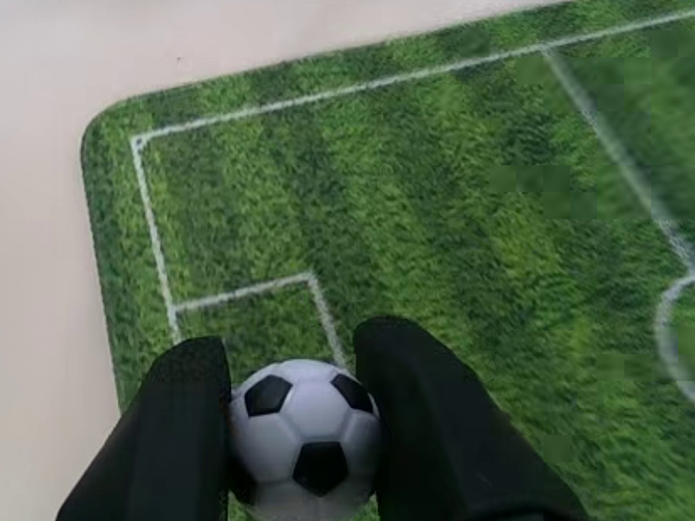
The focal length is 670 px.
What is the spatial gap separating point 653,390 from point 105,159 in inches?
5.05

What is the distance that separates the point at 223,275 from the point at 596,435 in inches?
3.13

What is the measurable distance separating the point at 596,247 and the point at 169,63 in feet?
0.381

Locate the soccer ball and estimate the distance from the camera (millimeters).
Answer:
(306, 442), 79 millimeters

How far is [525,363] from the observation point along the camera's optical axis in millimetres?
133

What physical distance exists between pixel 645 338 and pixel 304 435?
85 millimetres

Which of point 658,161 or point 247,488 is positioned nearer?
point 247,488

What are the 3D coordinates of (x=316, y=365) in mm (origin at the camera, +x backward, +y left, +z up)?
(-88, 4, -14)

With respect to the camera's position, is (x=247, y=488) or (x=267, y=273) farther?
(x=267, y=273)

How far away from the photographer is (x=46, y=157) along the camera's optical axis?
15.6 centimetres

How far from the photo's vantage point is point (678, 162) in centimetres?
16.0

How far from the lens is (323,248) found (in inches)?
5.80

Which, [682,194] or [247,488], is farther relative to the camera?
[682,194]

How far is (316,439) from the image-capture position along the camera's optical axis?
79 mm

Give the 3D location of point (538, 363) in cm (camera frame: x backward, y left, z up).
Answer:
(-13.3, -3.7, -2.0)

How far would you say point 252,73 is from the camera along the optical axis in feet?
0.569

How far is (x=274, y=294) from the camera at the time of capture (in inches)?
5.55

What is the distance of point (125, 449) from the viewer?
0.065 metres
